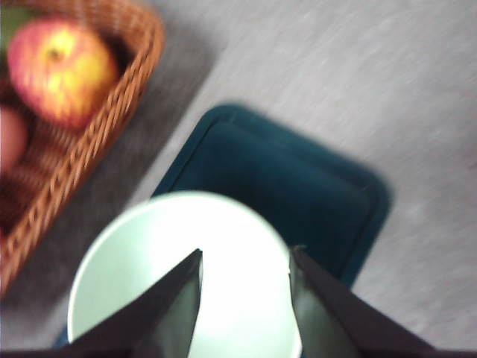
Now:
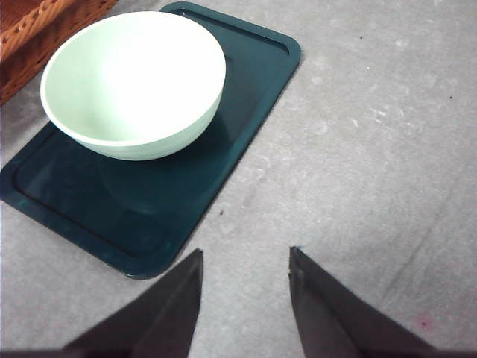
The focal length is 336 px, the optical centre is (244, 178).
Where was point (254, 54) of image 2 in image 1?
[324, 194]
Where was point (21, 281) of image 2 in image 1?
out of view
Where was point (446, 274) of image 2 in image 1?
out of view
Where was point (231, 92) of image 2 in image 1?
hidden
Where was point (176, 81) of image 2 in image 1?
[224, 263]
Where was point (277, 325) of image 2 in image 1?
out of view
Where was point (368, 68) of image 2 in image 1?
out of view
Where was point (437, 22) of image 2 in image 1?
out of view
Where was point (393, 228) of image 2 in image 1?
out of view
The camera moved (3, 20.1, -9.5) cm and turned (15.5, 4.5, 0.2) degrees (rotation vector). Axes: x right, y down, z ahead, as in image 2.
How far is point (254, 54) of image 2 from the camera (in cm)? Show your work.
Match in image 1: (324, 194)
Lens distortion: small
Corrected for the turn = (324, 194) rotated by (-15.5, -4.5, -0.2) degrees = (300, 287)
Parallax in y = 287 - 54 = 233 px
Pixels from centre = 287 - 178 = 109 px
Depth = (focal length × move down - pixels from centre × move ahead) / parallax = (336 × 20.1 - 109 × (-9.5)) / 233 = (6753.6 - (-1035.5)) / 233 = 7789.1 / 233 = 33.4 cm
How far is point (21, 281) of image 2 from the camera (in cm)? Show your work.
Match in image 1: out of view, so can't triangulate
Depth ≈ 23.6 cm
